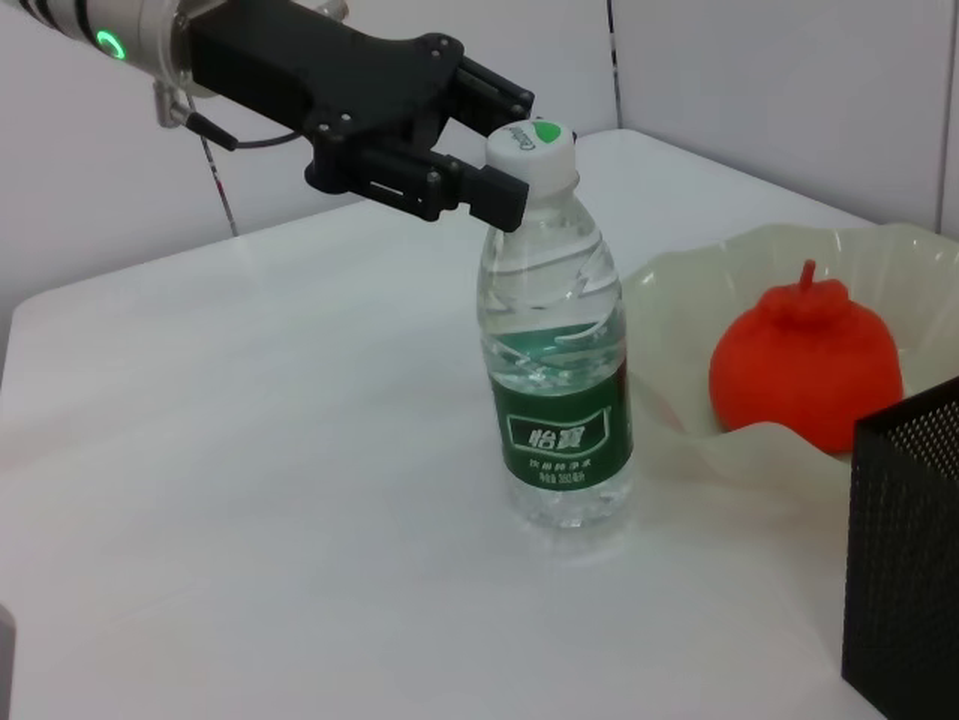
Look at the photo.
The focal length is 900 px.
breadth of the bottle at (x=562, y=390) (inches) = 2.4
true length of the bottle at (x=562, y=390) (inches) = 7.1
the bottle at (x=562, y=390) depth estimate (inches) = 14.9
